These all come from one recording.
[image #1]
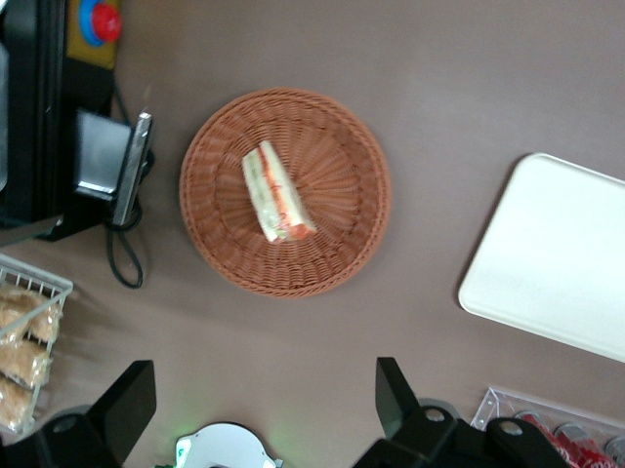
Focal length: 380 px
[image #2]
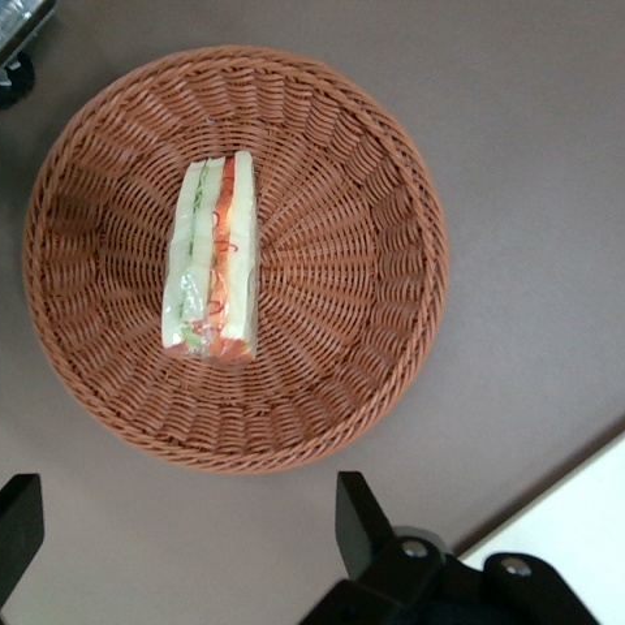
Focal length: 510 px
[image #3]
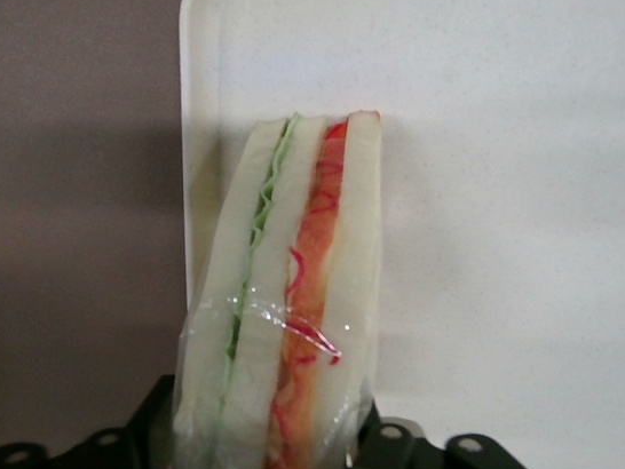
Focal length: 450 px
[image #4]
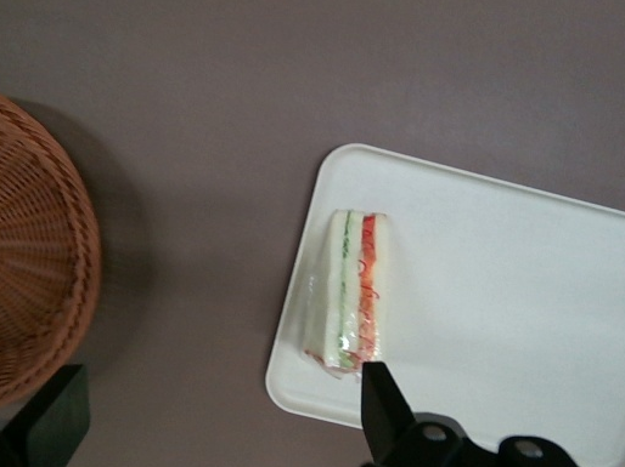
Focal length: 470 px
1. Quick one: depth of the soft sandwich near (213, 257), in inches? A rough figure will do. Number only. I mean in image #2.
12
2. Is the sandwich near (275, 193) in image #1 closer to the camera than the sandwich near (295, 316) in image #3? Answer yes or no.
No.
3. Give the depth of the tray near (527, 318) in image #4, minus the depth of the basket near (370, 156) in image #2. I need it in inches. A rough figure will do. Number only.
5
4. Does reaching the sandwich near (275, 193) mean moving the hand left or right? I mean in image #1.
left
